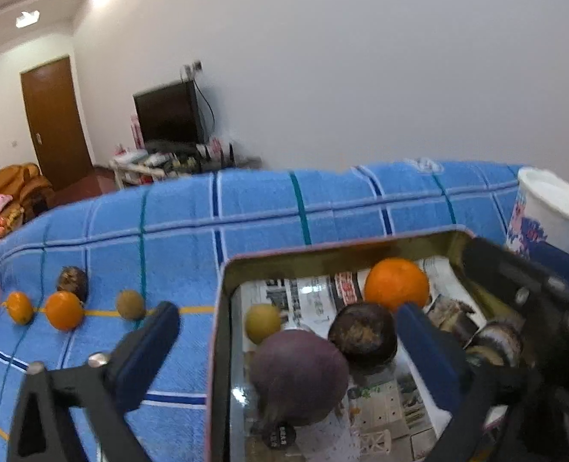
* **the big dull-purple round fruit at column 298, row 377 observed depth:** 9.9 centimetres
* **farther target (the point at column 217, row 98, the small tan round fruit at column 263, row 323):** the point at column 217, row 98
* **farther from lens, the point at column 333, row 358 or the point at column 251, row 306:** the point at column 251, row 306
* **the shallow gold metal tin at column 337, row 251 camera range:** 19.3 centimetres
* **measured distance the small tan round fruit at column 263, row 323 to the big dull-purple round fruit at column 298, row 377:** 6.9 centimetres
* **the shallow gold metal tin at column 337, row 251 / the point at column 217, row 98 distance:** 158.8 centimetres
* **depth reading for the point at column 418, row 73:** 83.0 centimetres
